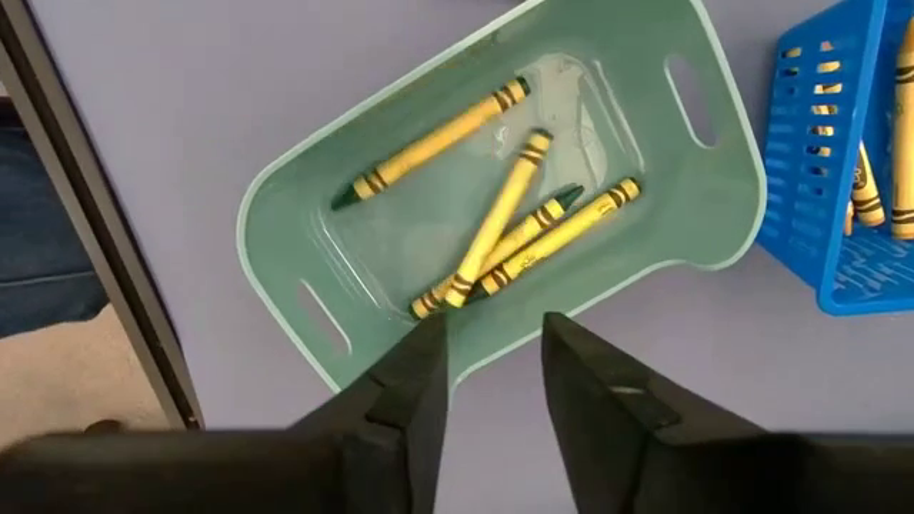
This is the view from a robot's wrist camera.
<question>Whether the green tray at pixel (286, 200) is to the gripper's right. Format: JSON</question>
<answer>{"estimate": false}</answer>
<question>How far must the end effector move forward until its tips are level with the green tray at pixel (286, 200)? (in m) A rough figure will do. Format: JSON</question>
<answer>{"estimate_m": 0.06}</answer>
